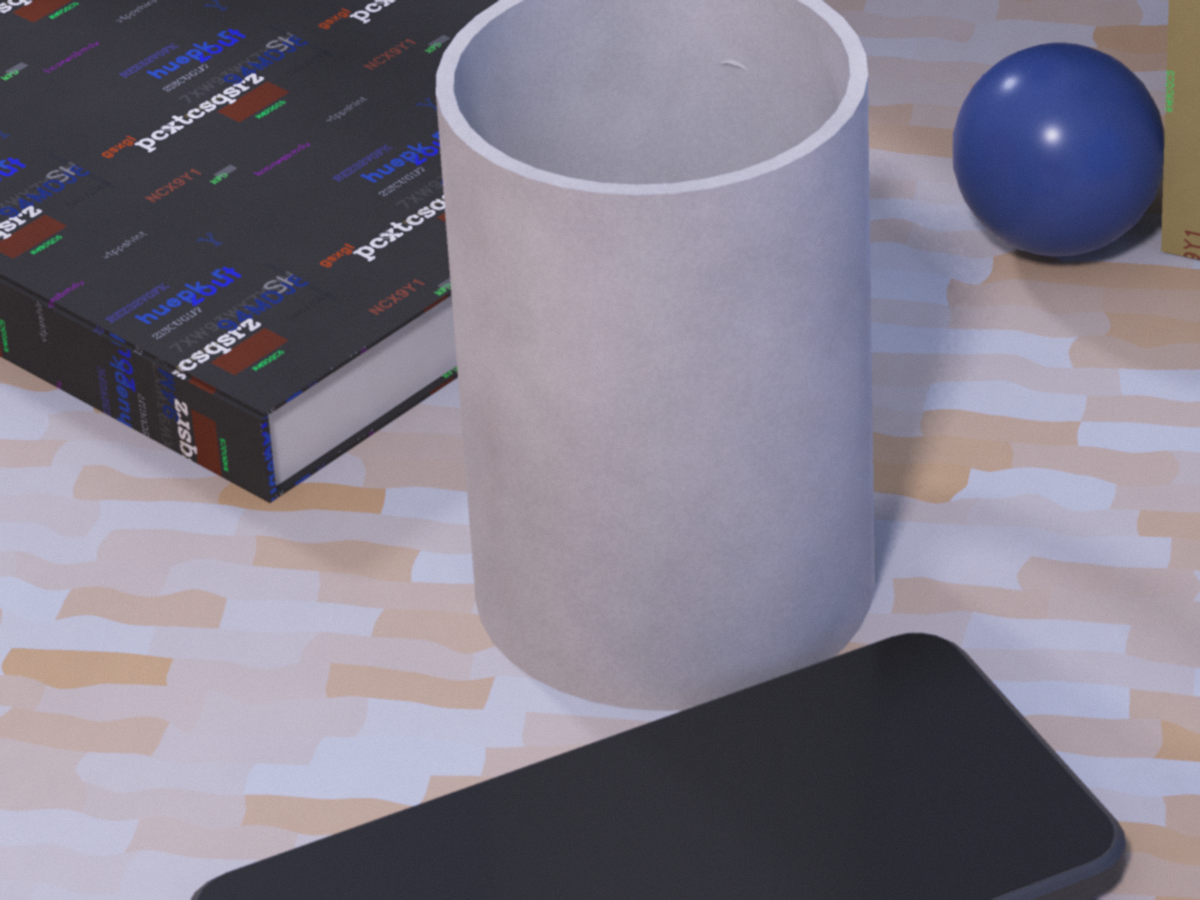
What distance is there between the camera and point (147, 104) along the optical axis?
99.3 centimetres

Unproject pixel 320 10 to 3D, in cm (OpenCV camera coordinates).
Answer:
(-5.9, -9.3, 102.0)

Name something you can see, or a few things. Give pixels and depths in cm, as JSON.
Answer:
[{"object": "mug", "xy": [662, 338], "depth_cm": 81.3}]

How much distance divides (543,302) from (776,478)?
0.180 ft

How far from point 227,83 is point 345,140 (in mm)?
35

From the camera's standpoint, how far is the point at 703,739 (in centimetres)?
84.3

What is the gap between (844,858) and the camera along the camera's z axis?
0.816m

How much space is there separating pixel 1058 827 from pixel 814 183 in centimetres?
11.8

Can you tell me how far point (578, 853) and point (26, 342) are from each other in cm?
19.2

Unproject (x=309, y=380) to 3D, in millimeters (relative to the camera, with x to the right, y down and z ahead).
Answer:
(-55, -13, 913)

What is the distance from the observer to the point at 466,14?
1016mm

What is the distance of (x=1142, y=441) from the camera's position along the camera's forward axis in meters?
0.920

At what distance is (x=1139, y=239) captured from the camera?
974mm

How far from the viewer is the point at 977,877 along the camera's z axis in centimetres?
81.1

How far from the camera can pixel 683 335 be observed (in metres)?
0.813

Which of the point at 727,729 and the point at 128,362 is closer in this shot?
the point at 727,729

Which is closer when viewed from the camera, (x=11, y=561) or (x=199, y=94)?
(x=11, y=561)
